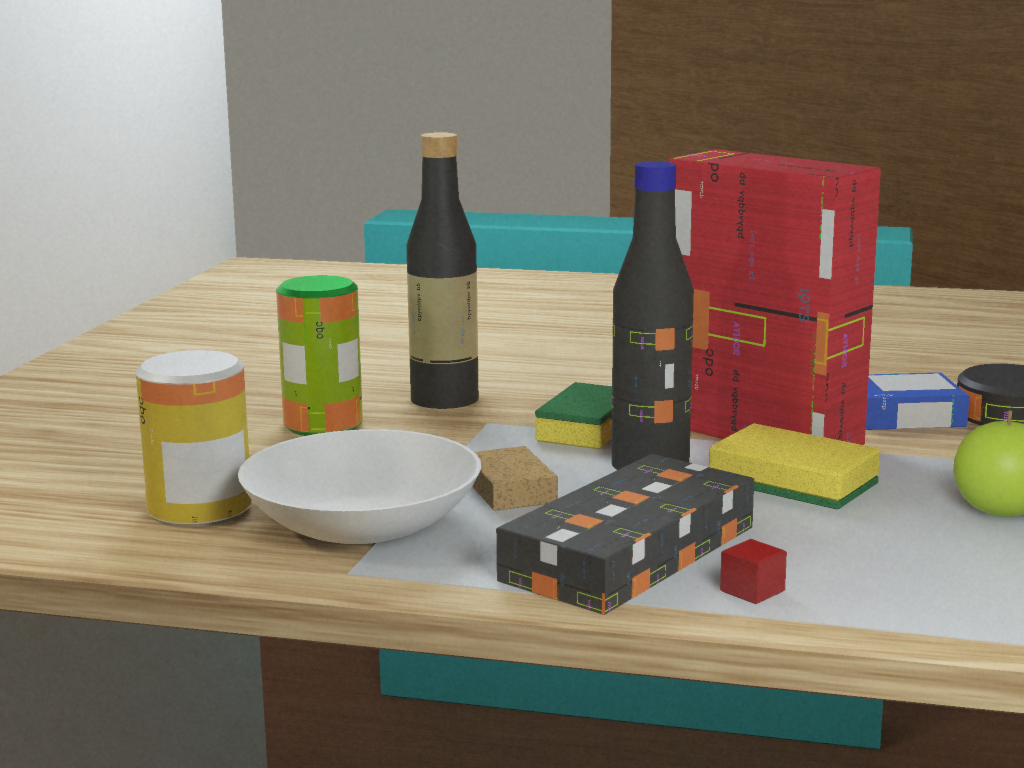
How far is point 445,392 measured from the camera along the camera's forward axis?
1.352 metres

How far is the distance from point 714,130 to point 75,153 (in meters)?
4.759

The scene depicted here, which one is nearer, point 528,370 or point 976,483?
point 976,483

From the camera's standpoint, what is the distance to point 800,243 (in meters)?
1.177

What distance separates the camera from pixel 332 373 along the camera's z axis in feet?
4.166

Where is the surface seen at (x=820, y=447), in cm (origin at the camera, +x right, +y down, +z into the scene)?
(22.8, 4.7, 116.3)

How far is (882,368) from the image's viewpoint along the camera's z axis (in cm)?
146.3

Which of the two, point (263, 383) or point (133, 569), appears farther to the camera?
point (263, 383)

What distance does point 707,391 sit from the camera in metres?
1.268

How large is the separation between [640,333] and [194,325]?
2.118ft

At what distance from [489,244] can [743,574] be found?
1.473 metres

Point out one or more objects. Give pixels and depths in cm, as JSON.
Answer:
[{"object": "box", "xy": [778, 290], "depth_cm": 120.0}]

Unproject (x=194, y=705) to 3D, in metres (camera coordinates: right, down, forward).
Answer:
(-0.390, 0.395, 1.936)

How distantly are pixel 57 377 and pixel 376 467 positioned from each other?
1.467 ft

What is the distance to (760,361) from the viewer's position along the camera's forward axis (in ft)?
4.022

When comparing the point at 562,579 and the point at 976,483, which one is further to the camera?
the point at 976,483

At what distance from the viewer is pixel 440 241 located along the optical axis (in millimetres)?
1317

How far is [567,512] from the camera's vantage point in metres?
1.014
